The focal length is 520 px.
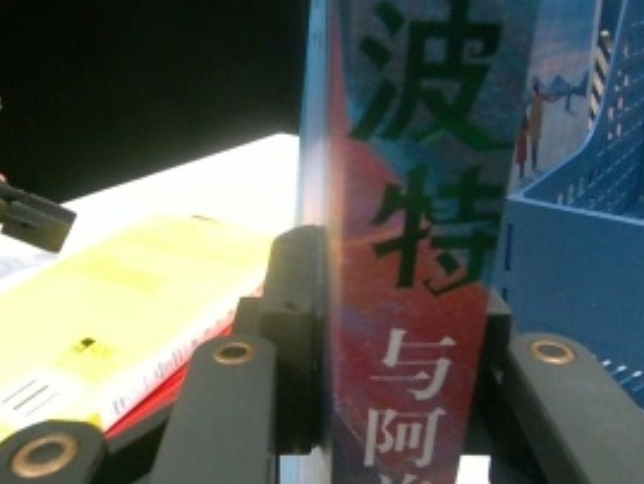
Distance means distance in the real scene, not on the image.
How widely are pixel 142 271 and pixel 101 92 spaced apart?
110.1cm

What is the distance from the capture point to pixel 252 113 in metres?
1.627

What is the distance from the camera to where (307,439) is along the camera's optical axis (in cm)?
8.0

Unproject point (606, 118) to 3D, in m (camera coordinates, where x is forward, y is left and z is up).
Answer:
(0.326, -0.178, 0.077)

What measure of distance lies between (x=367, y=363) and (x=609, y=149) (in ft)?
1.131

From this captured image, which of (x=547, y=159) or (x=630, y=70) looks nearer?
(x=630, y=70)

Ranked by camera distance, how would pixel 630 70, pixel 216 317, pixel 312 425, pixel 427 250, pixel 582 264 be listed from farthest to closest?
pixel 630 70 > pixel 216 317 > pixel 582 264 > pixel 312 425 > pixel 427 250

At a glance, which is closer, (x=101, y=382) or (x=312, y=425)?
(x=312, y=425)

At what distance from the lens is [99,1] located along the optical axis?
122.1cm

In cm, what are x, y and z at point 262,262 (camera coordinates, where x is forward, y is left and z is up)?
(34.3, 4.0, -1.3)

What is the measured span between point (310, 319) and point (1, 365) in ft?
0.822

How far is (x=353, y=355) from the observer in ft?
0.203

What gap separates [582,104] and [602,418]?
1.358ft

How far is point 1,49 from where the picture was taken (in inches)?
43.04

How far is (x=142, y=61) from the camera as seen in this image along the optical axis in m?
1.334

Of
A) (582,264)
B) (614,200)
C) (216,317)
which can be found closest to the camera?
(582,264)

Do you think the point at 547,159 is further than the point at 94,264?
Yes

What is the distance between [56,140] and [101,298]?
107.2 cm

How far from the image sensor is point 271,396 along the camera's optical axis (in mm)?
63

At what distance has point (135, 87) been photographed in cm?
133.5

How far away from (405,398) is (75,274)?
0.327 m

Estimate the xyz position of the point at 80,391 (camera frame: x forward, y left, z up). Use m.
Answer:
(0.239, 0.112, -0.069)

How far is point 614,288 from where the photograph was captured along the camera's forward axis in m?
0.227
